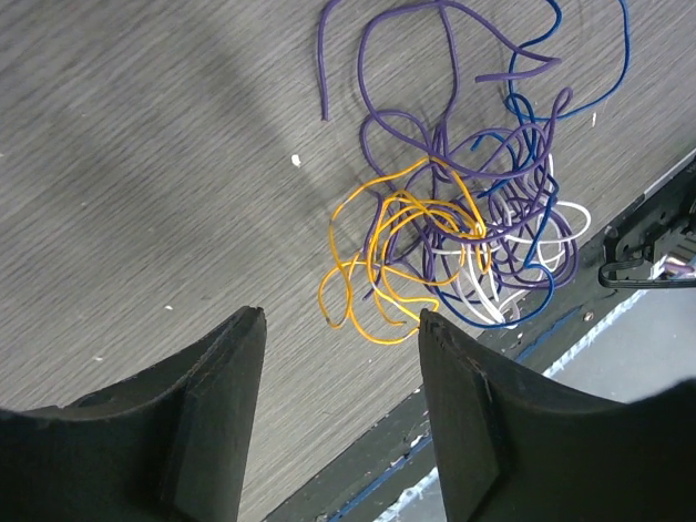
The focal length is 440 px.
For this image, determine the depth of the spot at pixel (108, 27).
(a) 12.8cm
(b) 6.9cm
(a) 12.8cm
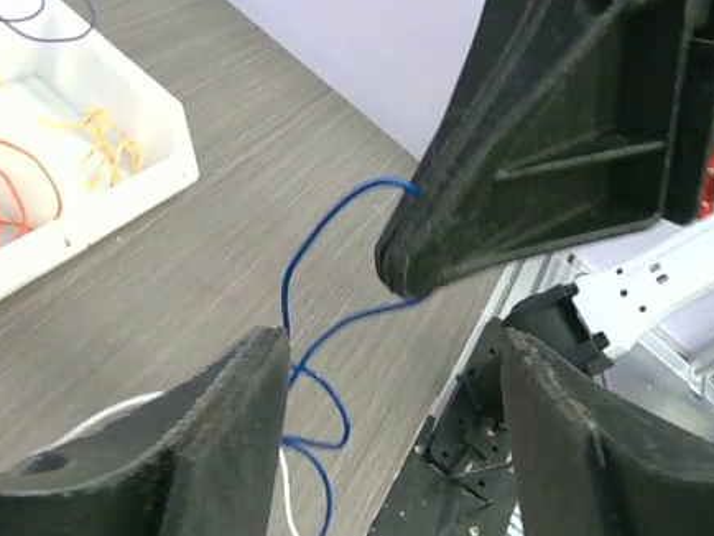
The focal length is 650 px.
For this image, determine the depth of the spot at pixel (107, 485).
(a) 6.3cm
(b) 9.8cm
(a) 6.3cm
